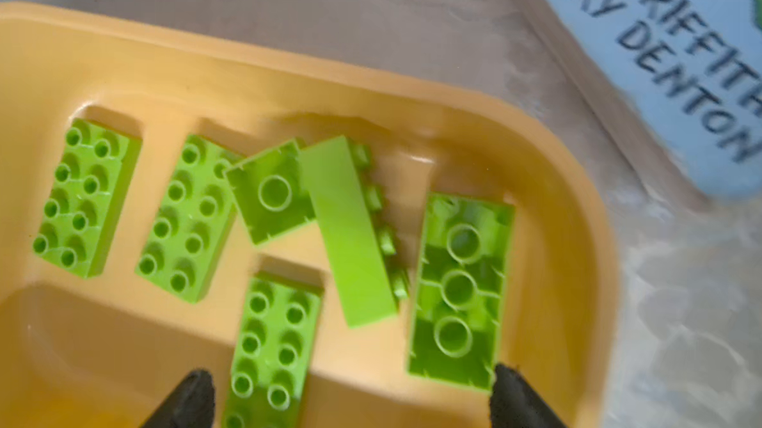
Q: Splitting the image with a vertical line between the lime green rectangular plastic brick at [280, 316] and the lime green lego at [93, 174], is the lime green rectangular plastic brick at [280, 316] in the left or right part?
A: Right.
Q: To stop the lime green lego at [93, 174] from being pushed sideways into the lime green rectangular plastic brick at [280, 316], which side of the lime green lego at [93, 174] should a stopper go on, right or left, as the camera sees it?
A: Right.
